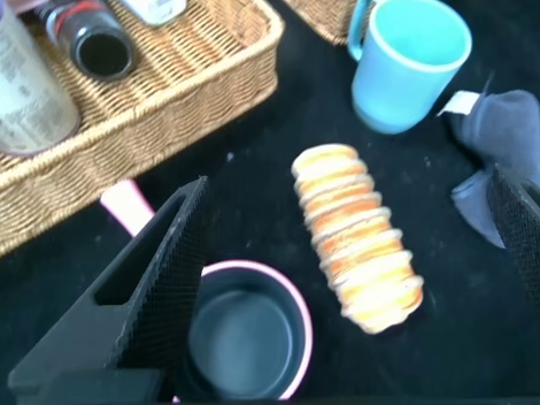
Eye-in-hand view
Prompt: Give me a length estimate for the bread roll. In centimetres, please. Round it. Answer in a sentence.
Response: I make the bread roll about 14 centimeters.

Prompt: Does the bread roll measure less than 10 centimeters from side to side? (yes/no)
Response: Yes

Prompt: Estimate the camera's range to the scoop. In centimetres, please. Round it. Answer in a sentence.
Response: The camera is 25 centimeters from the scoop.

